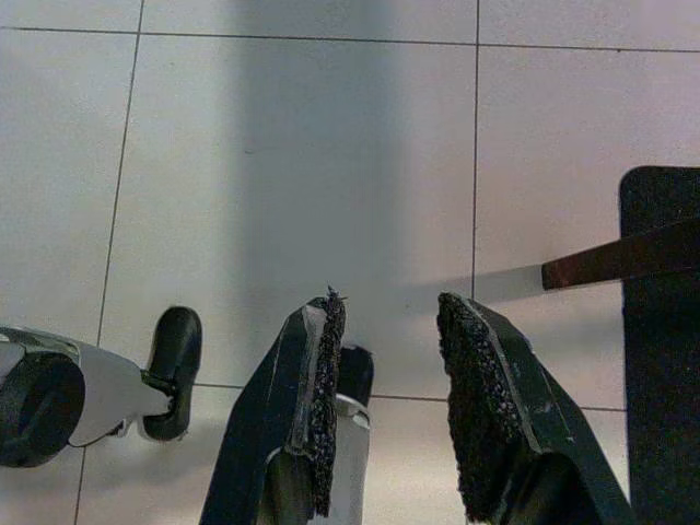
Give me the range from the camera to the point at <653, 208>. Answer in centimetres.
65.6 centimetres
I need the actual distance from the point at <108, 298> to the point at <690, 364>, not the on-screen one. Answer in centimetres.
85.0 centimetres
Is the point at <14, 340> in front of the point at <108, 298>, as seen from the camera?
Yes
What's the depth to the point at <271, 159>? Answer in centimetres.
71.6 centimetres
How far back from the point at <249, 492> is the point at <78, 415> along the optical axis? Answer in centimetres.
31.0 centimetres
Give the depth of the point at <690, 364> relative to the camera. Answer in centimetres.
61.0 centimetres
